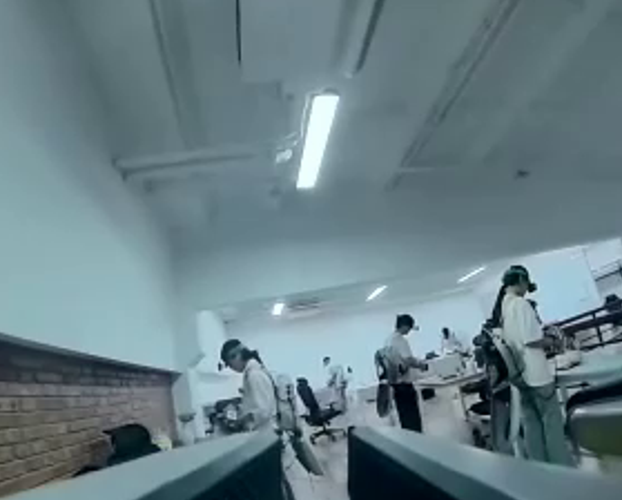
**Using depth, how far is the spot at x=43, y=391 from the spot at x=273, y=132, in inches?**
around 103.4 inches

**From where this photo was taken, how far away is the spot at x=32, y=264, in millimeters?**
around 1059 millimeters

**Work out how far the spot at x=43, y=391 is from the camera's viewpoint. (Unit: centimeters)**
around 112.2 centimeters

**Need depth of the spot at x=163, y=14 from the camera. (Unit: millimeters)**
around 1632 millimeters

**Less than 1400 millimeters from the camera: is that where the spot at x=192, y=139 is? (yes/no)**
no

